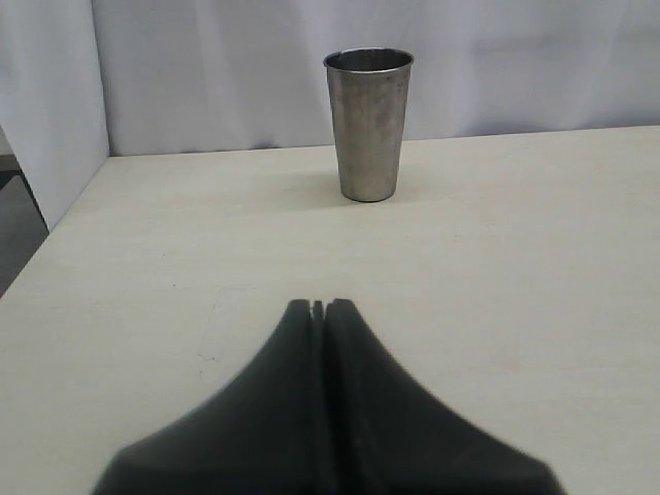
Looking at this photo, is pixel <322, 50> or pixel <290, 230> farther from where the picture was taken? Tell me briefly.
Of pixel <322, 50> and pixel <290, 230>, the one farther from the camera is pixel <322, 50>.
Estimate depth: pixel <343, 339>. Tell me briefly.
From the viewpoint of this photo, pixel <343, 339> is 9.4 centimetres away.
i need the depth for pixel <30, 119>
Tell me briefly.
The distance from the camera to pixel <30, 119> is 49.1 centimetres.
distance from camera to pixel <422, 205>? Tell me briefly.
The range from the camera to pixel <422, 205> is 53.9 centimetres.
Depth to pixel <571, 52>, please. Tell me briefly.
From where the picture was taken, pixel <571, 52> is about 64.6 centimetres away.
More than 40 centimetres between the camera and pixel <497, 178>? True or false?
True.
